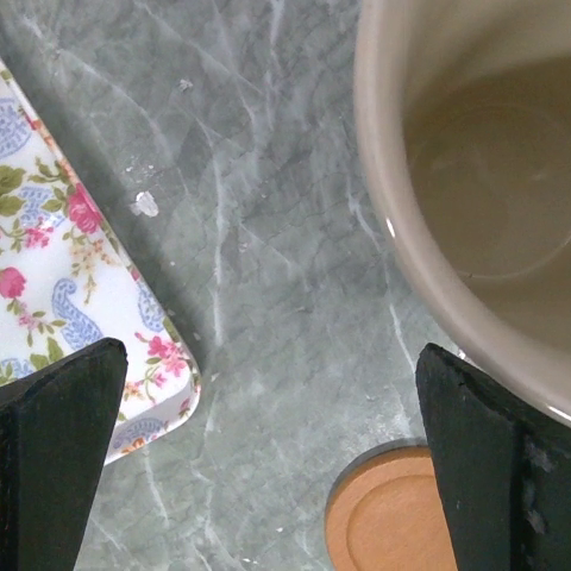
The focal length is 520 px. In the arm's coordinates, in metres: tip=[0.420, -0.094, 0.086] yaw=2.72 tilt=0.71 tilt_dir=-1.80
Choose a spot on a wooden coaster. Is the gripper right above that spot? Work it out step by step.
Wooden coaster: pixel (386, 528)
Going straight down, the gripper lands at: (303, 296)
Error right in the picture ~ 0.040 m
Error up in the picture ~ -0.106 m
Picture right, in the arm's axes = (cos(yaw), sin(yaw)) = (cos(2.72), sin(2.72)) = (-0.912, 0.409)
Picture up, in the arm's axes = (-sin(yaw), cos(yaw)) = (-0.409, -0.912)
Move = error right * picture right + error up * picture up = 0.040 * (-0.912, 0.409) + (-0.106) * (-0.409, -0.912) = (0.007, 0.113) m
Target = tip + move = (0.420, -0.094) + (0.007, 0.113) = (0.427, 0.019) m
Length of the move = sqrt(0.007**2 + 0.113**2) = 0.113 m
Lined up (within 0.02 m)? 0.113 >= 0.02, so no
